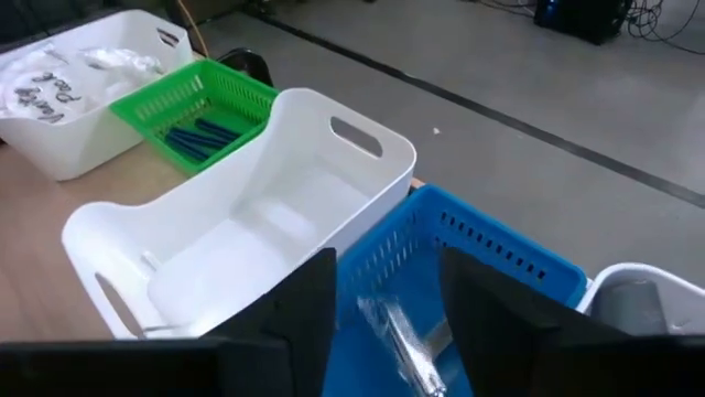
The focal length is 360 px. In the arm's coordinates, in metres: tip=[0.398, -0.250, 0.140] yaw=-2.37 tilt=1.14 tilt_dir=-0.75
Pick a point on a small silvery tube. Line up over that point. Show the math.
Small silvery tube: pixel (410, 344)
Spot straight below the gripper: (401, 395)
Gap right in the picture ≈ 0.007 m
Gap up in the picture ≈ 0.029 m
Picture right, in the arm's axes = (cos(yaw), sin(yaw)) = (cos(-2.37), sin(-2.37)) = (-0.717, -0.697)
Picture up, in the arm's axes = (-sin(yaw), cos(yaw)) = (0.697, -0.717)
Move = gap right * picture right + gap up * picture up = 0.007 * (-0.717, -0.697) + 0.029 * (0.697, -0.717) = (0.015, -0.026) m
New position = tip + move = (0.398, -0.250) + (0.015, -0.026) = (0.413, -0.276) m
Distance to move = sqrt(0.015^2 + (-0.026)^2) = 0.030 m
Lined up to begin with (within 0.02 m)? 0.030 >= 0.02, so no
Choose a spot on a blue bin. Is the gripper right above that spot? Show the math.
Blue bin: pixel (511, 247)
Spot straight below the gripper: (401, 395)
Gap right in the picture ≈ 0.074 m
Gap up in the picture ≈ 0.070 m
Picture right, in the arm's axes = (cos(yaw), sin(yaw)) = (cos(-2.37), sin(-2.37)) = (-0.717, -0.697)
Picture up, in the arm's axes = (-sin(yaw), cos(yaw)) = (0.697, -0.717)
Move = gap right * picture right + gap up * picture up = 0.074 * (-0.717, -0.697) + 0.070 * (0.697, -0.717) = (-0.004, -0.102) m
New position = tip + move = (0.398, -0.250) + (-0.004, -0.102) = (0.394, -0.352) m
Distance to move = sqrt((-0.004)^2 + (-0.102)^2) = 0.102 m
Lined up (within 0.02 m)? 0.102 >= 0.02, so no
